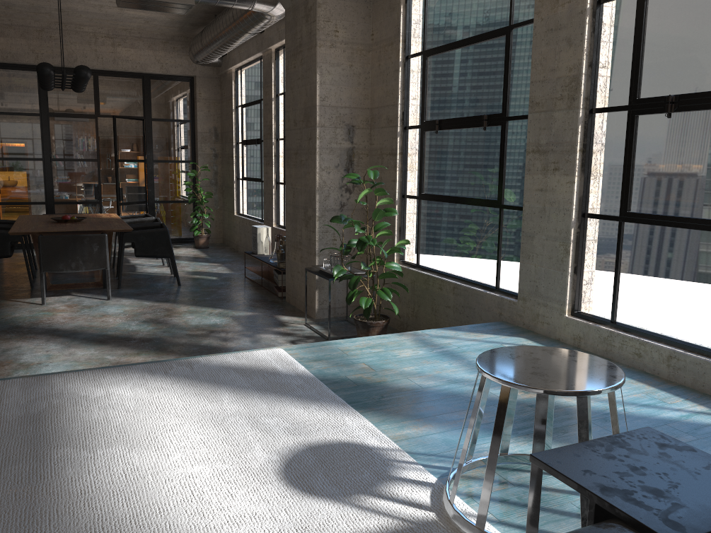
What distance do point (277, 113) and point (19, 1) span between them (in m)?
4.07

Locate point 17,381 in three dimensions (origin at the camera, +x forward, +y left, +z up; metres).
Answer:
(3.12, 1.68, -0.57)

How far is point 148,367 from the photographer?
3.34m

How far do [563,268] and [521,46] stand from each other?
1572 millimetres

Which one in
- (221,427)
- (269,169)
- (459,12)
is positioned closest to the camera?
(221,427)

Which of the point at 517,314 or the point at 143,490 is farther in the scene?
the point at 517,314

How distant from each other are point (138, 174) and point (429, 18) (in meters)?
7.68

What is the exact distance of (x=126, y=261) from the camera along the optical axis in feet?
32.0

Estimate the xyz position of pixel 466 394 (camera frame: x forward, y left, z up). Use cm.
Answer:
(305, -54, -62)

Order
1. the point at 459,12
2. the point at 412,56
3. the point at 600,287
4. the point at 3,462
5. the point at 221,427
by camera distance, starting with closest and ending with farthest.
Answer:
the point at 3,462 → the point at 221,427 → the point at 600,287 → the point at 459,12 → the point at 412,56

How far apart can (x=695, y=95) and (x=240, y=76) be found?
867cm

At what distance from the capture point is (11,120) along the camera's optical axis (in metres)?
10.6

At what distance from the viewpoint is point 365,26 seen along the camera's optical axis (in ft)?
20.0

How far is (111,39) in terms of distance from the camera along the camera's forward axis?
10.8 meters

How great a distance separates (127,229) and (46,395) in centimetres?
473

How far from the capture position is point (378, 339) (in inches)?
157

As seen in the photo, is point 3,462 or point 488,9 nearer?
point 3,462

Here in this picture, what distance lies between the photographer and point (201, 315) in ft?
21.0

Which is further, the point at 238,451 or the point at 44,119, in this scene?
the point at 44,119

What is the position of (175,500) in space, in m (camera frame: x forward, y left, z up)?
(2.05, 0.59, -0.76)

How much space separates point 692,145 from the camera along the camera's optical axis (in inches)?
125

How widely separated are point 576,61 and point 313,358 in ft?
7.73

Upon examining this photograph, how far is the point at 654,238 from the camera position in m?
3.41
